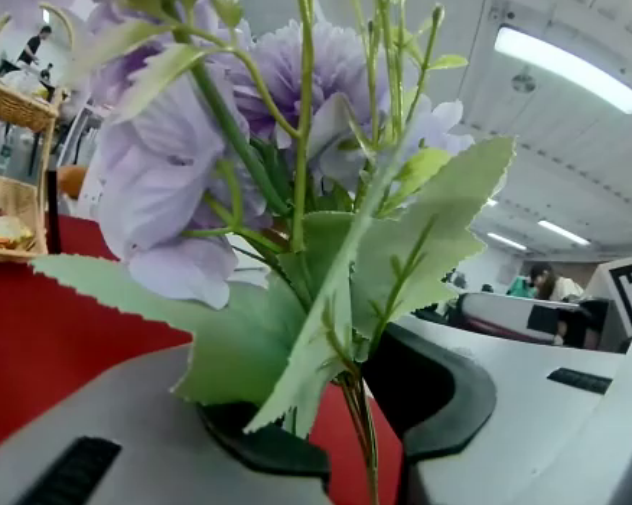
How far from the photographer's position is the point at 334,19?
4.292ft

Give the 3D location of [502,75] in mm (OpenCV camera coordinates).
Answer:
(1707, -1539, 1152)

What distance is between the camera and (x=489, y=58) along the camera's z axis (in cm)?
106.7

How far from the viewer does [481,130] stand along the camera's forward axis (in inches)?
81.11

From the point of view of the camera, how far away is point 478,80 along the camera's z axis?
1.367 metres

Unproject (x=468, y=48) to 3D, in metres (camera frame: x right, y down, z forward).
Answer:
(1.307, -1.708, 1.094)

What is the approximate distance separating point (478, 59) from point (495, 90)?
0.419 metres

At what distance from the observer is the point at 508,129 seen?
1744 millimetres

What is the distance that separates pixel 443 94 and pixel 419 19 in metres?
1.000

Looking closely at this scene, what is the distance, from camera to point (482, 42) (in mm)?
962

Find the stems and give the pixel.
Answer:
(354, 393)

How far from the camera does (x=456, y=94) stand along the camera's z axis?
1.724m

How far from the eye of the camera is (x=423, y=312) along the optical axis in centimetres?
259.6
